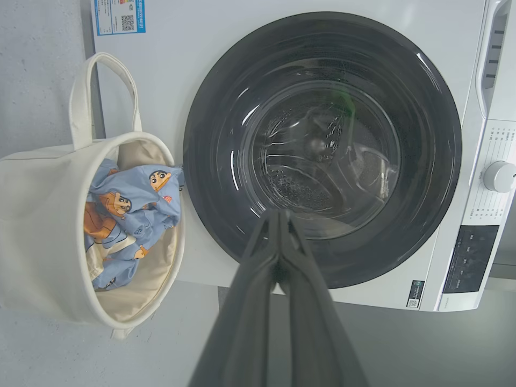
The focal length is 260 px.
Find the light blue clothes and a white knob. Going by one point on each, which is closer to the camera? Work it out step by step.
Light blue clothes: pixel (131, 209), depth ≈ 42.4 cm
White knob: pixel (499, 176), depth ≈ 52.6 cm
Depths: 42.4 < 52.6
Closer to the camera: light blue clothes
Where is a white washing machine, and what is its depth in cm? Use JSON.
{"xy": [169, 70], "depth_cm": 52.2}
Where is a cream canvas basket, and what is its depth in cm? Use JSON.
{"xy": [19, 226], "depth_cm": 34.8}
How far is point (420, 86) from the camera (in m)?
0.471
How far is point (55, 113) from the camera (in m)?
0.488
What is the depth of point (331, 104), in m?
0.527
